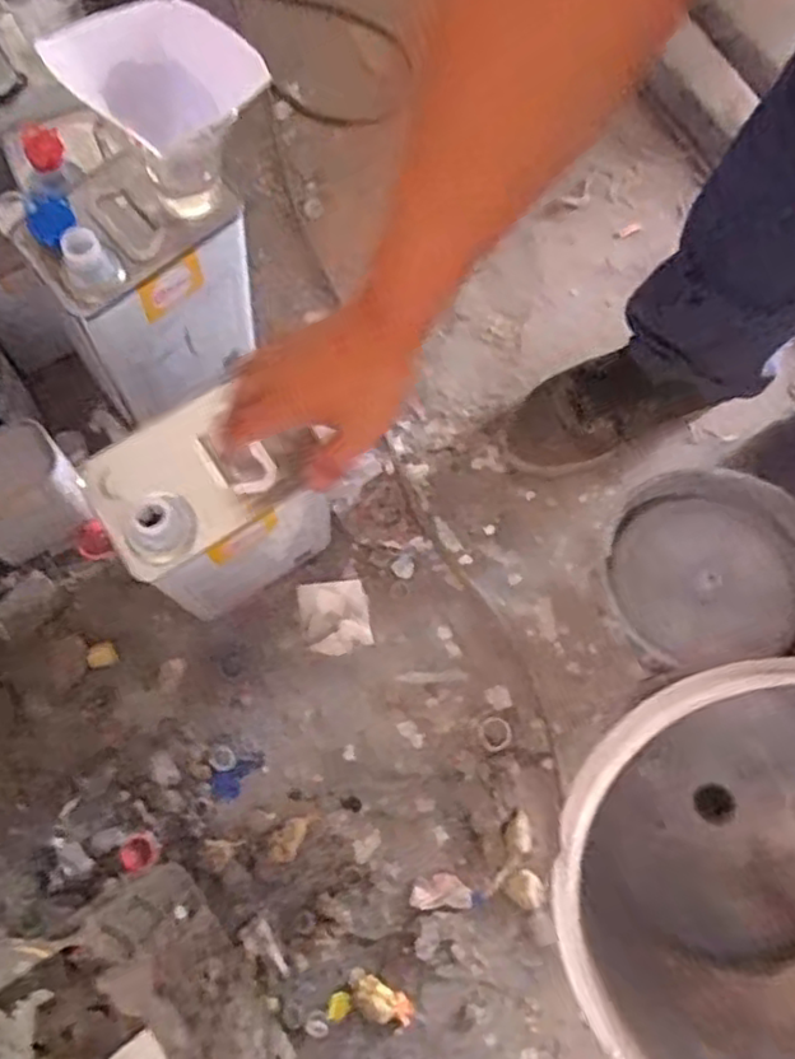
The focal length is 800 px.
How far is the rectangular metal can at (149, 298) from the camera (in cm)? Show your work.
Opposite edges: (91, 171), (223, 381)
Physical size ≈ 22.7 cm
Size in pixels = sqrt((223 - 91)^2 + (381 - 171)^2) = 248 px
Depth = focal length * physical size / size in pixels = 800 * 22.7 / 248 = 73.2 cm
